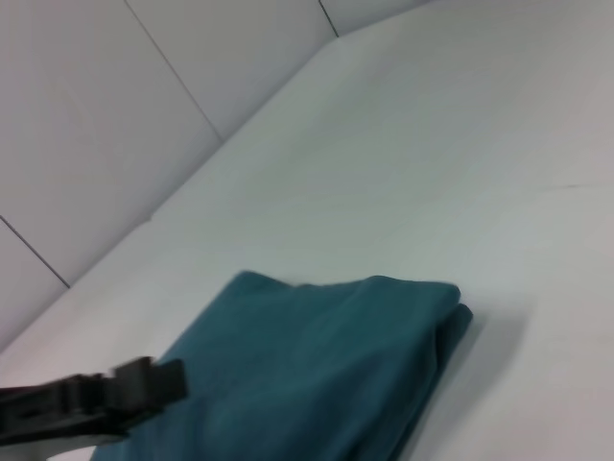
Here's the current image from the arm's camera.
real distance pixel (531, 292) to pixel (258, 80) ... 0.885m
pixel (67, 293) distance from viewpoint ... 0.906m
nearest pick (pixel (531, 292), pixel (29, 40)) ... pixel (531, 292)
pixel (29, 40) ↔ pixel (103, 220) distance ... 0.289m
